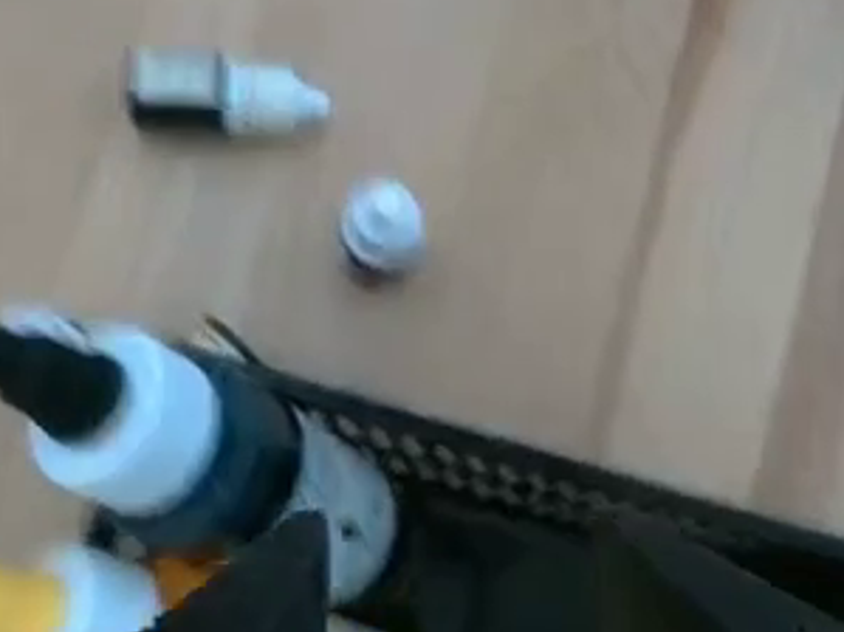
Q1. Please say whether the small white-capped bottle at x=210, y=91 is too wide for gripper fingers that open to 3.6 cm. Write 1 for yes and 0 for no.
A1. 0

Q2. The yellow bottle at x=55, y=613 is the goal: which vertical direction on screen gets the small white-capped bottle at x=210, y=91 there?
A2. down

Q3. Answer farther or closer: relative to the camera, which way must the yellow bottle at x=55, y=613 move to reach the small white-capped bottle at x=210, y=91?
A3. farther

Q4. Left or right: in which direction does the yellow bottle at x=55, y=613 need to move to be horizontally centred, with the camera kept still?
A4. right

